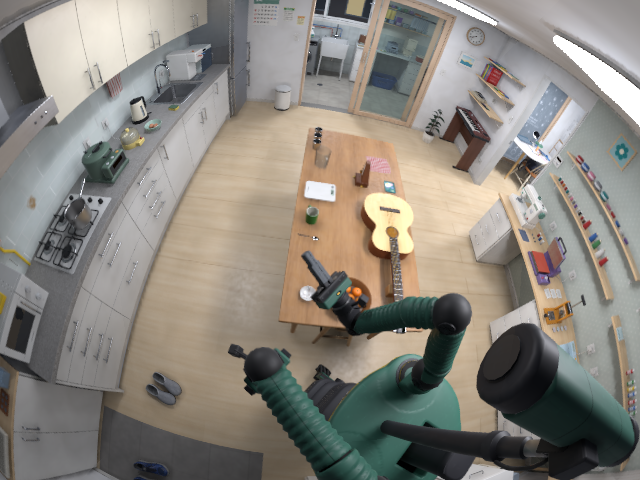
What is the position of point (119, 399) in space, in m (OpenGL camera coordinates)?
(-1.639, -1.304, -1.363)

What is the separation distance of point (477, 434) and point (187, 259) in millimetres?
2403

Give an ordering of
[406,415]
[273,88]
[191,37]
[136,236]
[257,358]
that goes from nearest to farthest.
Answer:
[257,358] → [406,415] → [136,236] → [191,37] → [273,88]

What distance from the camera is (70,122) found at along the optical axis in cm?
113.2

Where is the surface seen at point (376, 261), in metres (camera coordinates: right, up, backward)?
(0.355, -0.135, -1.588)

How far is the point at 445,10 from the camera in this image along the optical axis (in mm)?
2252

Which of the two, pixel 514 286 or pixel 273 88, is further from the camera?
pixel 273 88

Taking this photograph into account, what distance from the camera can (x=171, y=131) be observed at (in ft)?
6.28

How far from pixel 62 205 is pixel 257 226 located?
1822 mm

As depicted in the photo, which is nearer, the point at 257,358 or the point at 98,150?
the point at 257,358

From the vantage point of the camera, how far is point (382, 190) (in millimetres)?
1952

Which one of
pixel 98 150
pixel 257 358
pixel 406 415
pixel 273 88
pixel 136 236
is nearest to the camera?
pixel 257 358

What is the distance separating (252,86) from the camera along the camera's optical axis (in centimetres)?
359.8

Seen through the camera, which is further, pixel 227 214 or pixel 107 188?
pixel 227 214

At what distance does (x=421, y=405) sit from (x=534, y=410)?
720 millimetres

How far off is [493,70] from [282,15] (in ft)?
10.30

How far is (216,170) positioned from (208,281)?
141.8 cm

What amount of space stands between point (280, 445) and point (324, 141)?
252.9 cm

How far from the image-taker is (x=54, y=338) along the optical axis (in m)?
0.79

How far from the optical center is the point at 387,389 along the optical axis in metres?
0.74

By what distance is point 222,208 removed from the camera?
8.322 ft

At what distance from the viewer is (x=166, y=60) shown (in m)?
2.07

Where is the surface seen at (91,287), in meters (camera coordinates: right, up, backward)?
(-1.447, -0.301, -1.159)
